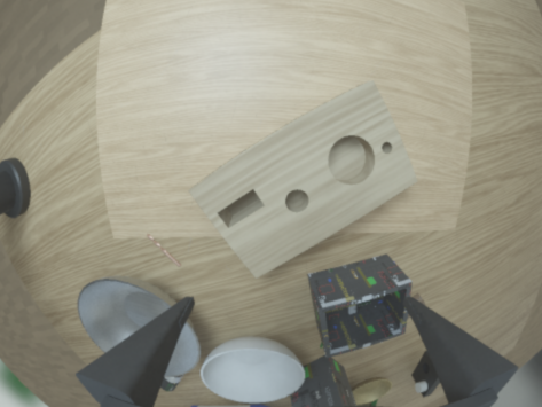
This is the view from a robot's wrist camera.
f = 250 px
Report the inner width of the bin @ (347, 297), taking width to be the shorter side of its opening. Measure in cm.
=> around 7.4 centimeters
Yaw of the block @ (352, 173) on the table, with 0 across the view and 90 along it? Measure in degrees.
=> around 32°
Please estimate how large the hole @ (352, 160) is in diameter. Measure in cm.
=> around 4.5 centimeters
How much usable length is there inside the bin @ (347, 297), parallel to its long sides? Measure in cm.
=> around 9.4 centimeters
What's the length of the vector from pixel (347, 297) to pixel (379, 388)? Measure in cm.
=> around 35.4 centimeters
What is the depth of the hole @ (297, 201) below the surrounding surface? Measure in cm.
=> around 2.8 centimeters
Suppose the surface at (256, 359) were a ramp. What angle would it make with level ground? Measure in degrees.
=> around 1°
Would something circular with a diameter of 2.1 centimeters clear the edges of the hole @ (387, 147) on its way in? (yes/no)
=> no
